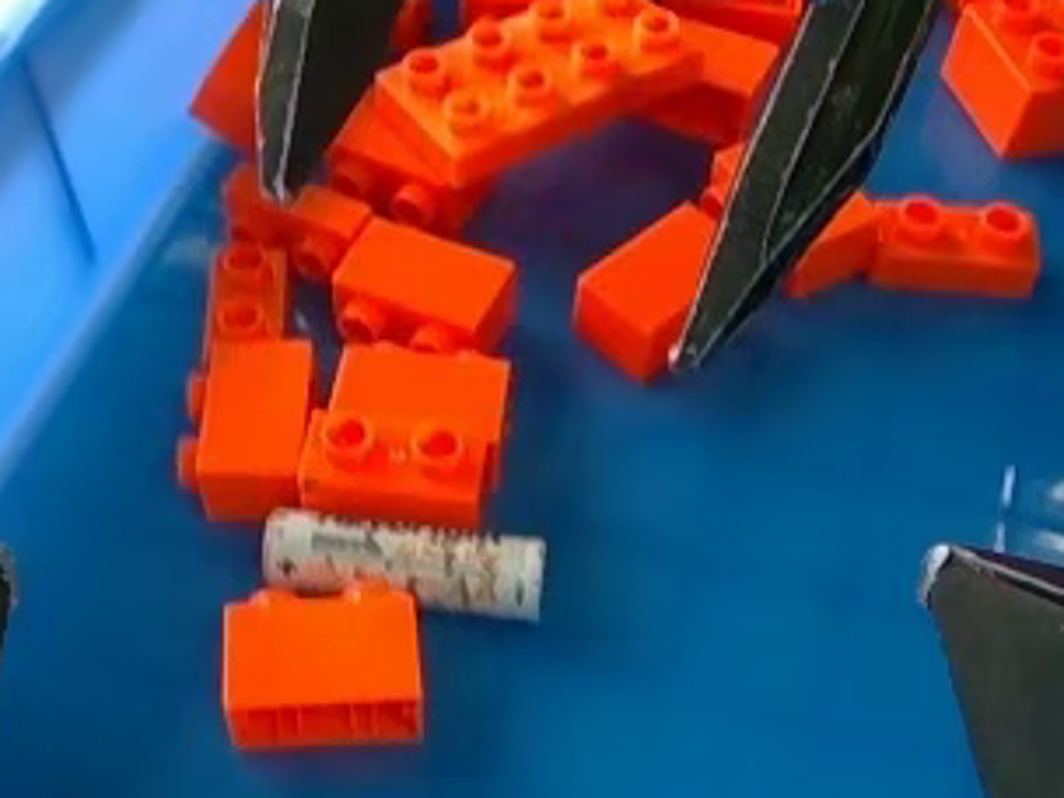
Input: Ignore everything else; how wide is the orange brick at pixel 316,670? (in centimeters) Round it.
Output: Approximately 3 centimeters.
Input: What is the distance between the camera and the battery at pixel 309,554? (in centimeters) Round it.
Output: Approximately 22 centimeters.
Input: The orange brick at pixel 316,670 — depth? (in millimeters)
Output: Approximately 205 millimeters.
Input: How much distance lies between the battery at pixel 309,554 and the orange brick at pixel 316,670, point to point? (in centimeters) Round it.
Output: Approximately 2 centimeters.
